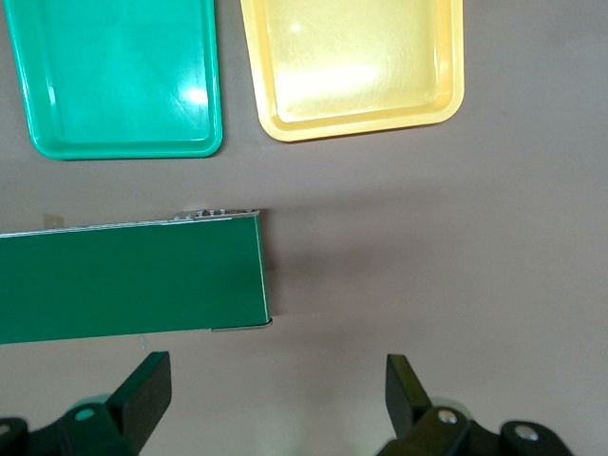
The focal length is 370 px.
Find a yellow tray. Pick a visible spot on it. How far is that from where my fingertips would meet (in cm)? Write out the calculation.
Where the fingertips would meet: pixel (282, 363), depth ≈ 16.4 cm
Yellow tray: pixel (343, 66), depth ≈ 48.2 cm
Forward = object depth − fingertip depth = 48.2 − 16.4 = 31.8 cm
Right of the fingertips ≈ 6.0 cm
Down from the fingertips ≈ -27.4 cm
Total distance = √(forward² + right² + down²) = √(31.8² + 6.0² + (-27.4)²) = 42.4 cm
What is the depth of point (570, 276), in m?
0.558
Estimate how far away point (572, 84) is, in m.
0.489
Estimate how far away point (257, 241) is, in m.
0.475
